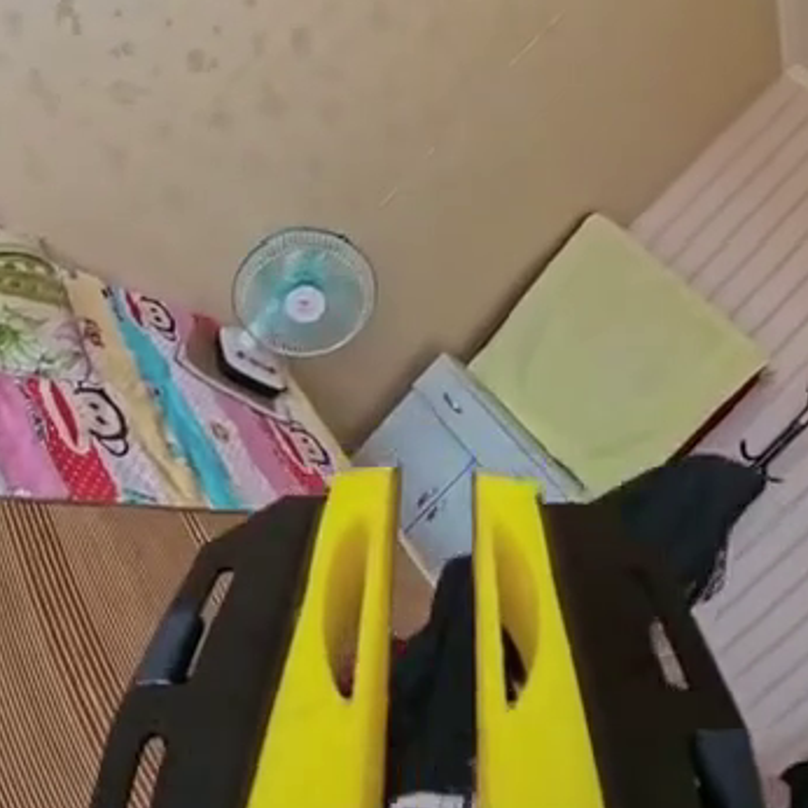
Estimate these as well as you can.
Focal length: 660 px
0.15 metres wide hole, the small fan pass or not
True or false?
False
Find the distance between the small fan and the camera. A rough figure will do.
The distance between the lens and the small fan is 1.6 metres.
